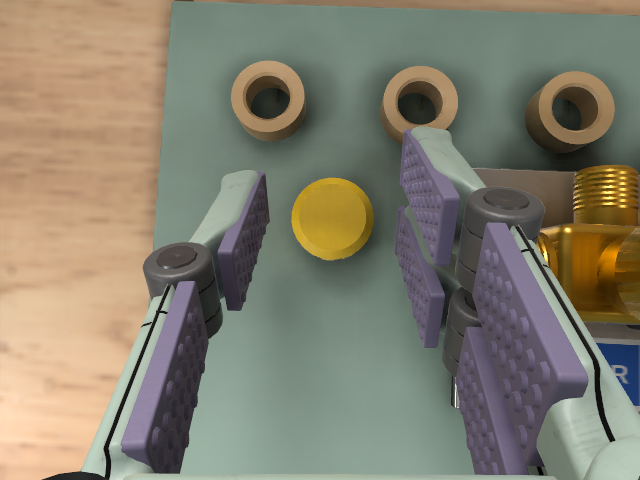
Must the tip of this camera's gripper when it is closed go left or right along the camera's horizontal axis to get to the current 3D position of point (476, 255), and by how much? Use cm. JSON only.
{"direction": "right", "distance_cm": 2.8}

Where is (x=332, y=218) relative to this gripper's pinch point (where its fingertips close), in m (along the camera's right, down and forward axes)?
(0.001, -0.002, 0.028)

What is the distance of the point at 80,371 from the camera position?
0.182 meters

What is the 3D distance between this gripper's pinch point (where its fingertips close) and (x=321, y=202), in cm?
3.0

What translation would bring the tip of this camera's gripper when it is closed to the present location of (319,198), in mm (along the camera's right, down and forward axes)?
(-4, -10, 29)

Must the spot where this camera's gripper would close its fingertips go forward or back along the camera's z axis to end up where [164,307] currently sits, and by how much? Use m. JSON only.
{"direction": "back", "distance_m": 0.046}

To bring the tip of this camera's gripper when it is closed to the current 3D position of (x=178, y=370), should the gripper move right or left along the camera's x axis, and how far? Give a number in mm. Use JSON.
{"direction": "left", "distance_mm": 28}

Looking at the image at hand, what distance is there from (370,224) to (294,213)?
28 mm

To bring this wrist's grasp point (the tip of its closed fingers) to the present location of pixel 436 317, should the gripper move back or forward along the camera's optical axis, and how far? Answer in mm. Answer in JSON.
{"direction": "back", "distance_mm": 20}

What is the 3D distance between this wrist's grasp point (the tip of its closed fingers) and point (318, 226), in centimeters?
2.8

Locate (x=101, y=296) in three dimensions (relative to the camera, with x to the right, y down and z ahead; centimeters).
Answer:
(-9.1, 2.4, 18.4)

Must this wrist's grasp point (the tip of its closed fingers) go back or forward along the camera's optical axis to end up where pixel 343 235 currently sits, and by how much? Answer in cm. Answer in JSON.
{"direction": "forward", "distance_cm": 2.7}

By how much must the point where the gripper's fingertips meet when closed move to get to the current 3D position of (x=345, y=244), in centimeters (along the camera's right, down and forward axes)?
(0.5, 0.7, 2.7)

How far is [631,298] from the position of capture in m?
0.113

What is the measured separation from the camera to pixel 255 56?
0.183 m

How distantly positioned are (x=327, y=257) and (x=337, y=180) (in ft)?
0.093

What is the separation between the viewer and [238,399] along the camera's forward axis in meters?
0.172

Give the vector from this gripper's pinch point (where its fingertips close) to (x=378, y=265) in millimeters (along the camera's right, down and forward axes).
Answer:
(19, 15, 44)

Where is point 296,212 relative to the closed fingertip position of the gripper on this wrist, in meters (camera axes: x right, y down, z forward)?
(-0.012, -0.005, 0.030)

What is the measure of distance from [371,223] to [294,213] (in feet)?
0.092
